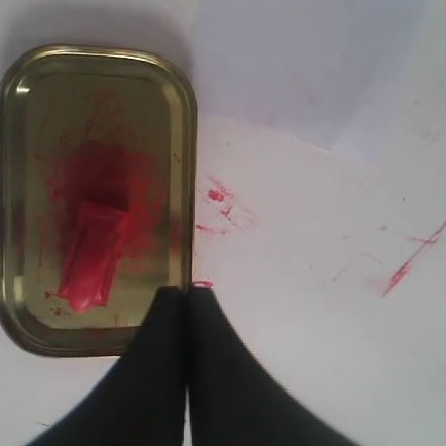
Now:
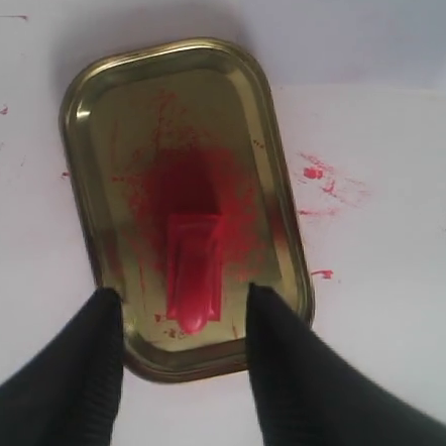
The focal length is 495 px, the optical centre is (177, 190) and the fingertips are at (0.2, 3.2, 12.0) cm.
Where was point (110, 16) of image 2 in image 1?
[71, 8]
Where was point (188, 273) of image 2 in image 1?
[86, 258]
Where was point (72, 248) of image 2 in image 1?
out of view
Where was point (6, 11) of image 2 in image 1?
out of view
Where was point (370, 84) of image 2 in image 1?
[279, 131]
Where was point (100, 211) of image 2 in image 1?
[16, 183]
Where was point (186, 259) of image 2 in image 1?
[87, 246]
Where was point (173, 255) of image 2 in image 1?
[76, 239]
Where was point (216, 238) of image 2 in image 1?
[119, 233]
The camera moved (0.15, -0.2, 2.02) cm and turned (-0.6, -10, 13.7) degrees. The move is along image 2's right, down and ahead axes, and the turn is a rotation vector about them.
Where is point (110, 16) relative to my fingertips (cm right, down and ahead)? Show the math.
Same point in image 1: (71, 8)
Lens distortion: small
Corrected for the turn = (71, 8) rotated by (0.6, 10, -13.7) degrees = (119, 27)
Disparity in y = 27 − 16 = 11 px
Pixels from centre = 27 − 190 = -163 px
Depth = (focal length × move down − pixels from centre × move ahead) ÷ disparity = (495 × (-0.2) − (-163) × 2.02) ÷ 11 = (-99 − (-329.26)) ÷ 11 = 230.26 ÷ 11 = 20.9 cm
Right of the camera = (x − centre x) × depth ÷ focal length = (110 − 177) × 20.9 ÷ 495 = -2.8 cm
Down from the camera = (y − centre y) × depth ÷ focal length = (16 − 190) × 20.9 ÷ 495 = -7.3 cm
Offset = (right, down, depth) − fingertips = (-2.8, -7.3, 20.9) − (0.2, 3.2, 12.0) = (-3.0, -10.5, 8.9) cm
Is that point where the fingertips would close? no
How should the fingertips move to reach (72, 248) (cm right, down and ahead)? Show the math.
Same point in image 1: out of view, so can't triangulate
Depth ≈ 21.3 cm
Right of the camera = (x − centre x) × depth ÷ focal length = (72 − 177) × 21.3 ÷ 495 = -4.5 cm
Down from the camera = (y − centre y) × depth ÷ focal length = (248 − 190) × 21.3 ÷ 495 = 2.5 cm
Offset = (right, down, depth) − fingertips = (-4.5, 2.5, 21.3) − (0.2, 3.2, 12.0) = (-4.7, -0.7, 9.3) cm
Is that point where the fingertips would close? no
